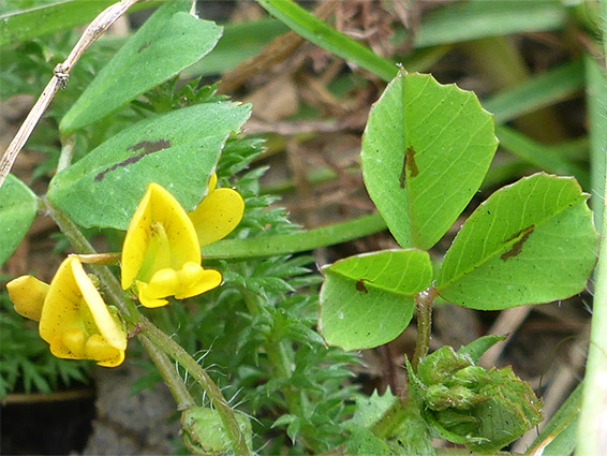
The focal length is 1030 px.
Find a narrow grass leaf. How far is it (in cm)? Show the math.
Location: (295, 240)
Edges: (203, 255), (385, 225)
Apparent size = sqrt((385 - 203)^2 + (255 - 225)^2) = 184 px
Physical size ≈ 1.4 cm
Depth = focal length * physical size / apparent size = 1030 * 1.4 / 184 = 7.8 cm
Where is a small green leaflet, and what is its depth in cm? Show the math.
Location: (147, 163)
Edges: (57, 206), (250, 112)
Apparent size = sqrt((250 - 57)^2 + (206 - 112)^2) = 215 px
Physical size ≈ 1.4 cm
Depth = focal length * physical size / apparent size = 1030 * 1.4 / 215 = 6.7 cm
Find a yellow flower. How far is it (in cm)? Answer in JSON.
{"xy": [164, 252], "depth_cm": 6.0}
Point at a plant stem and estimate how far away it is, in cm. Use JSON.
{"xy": [88, 250], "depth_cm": 7.0}
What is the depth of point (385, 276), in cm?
6.0
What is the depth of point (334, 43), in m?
0.087
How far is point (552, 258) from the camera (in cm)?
6.1
